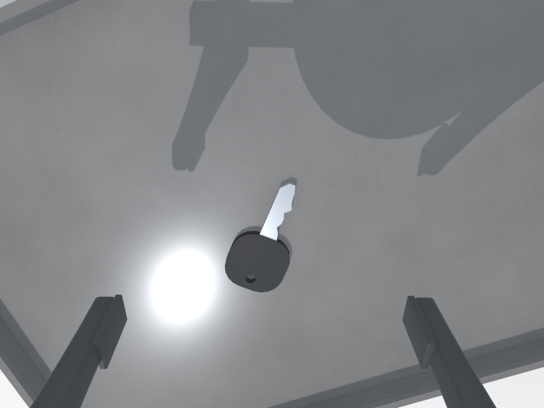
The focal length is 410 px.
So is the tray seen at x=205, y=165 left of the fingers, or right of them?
Left.

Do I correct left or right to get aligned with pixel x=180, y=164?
Left.

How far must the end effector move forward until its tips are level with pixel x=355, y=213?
49 mm.

